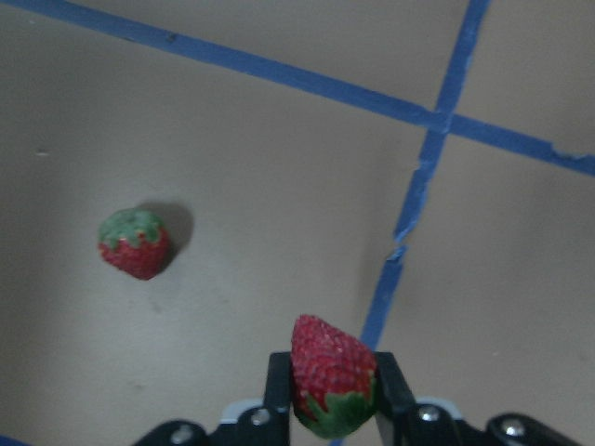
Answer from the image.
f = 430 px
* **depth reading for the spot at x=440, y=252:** 0.213 metres.
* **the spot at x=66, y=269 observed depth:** 0.227 metres.
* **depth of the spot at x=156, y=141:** 0.218 metres.
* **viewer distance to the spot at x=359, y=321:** 0.218 metres.
